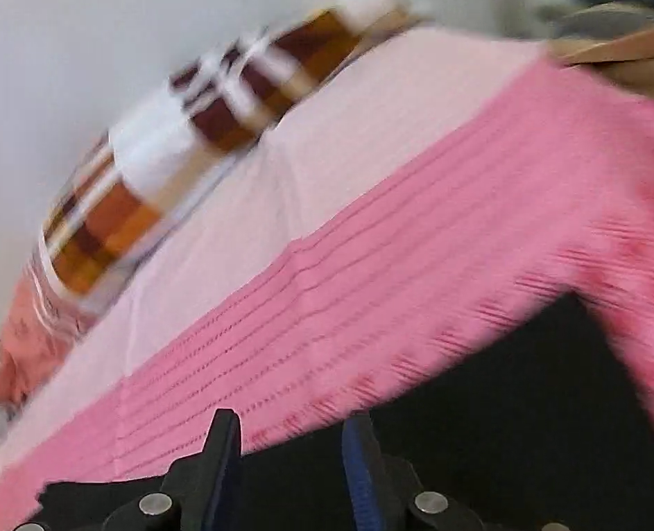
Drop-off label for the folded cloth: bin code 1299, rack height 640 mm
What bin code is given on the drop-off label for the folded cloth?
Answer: The bin code is 1299.
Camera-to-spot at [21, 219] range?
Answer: 54.8 cm
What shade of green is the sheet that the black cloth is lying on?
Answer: The sheet isn't green; it is pink.
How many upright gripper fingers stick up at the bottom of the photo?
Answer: There are two upright gripper fingers.
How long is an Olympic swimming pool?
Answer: An Olympic swimming pool is 50 metres long.
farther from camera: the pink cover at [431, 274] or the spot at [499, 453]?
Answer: the pink cover
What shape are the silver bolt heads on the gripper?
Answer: Round, like flat discs
